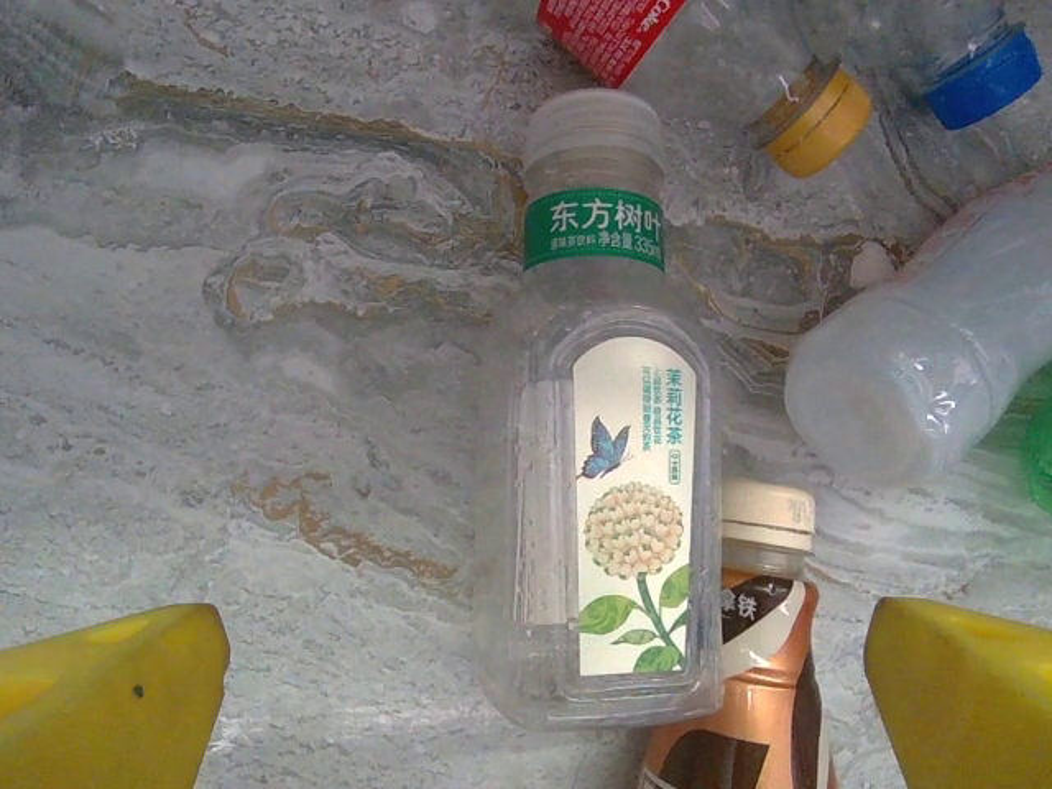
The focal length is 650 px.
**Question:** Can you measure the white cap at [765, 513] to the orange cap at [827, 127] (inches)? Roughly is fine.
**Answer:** about 4 inches

